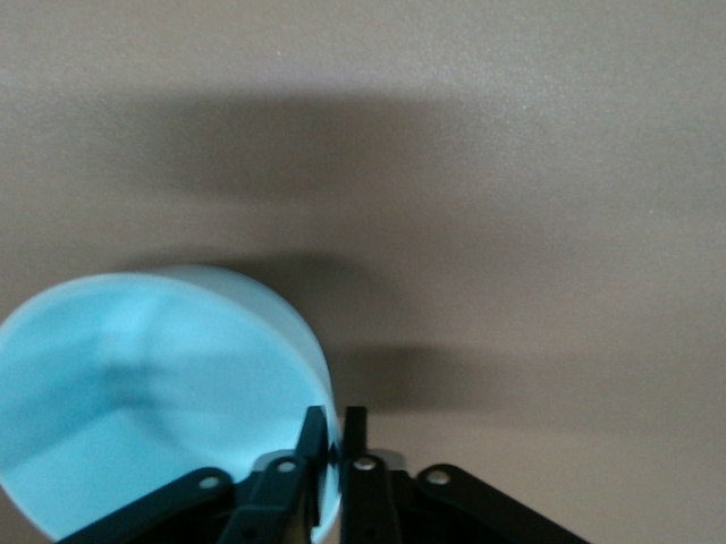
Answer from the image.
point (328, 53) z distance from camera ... 14.1cm
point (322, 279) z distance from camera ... 16.6cm
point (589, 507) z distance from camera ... 19.3cm
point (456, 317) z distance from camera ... 16.8cm
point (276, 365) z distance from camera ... 17.5cm
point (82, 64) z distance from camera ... 14.6cm
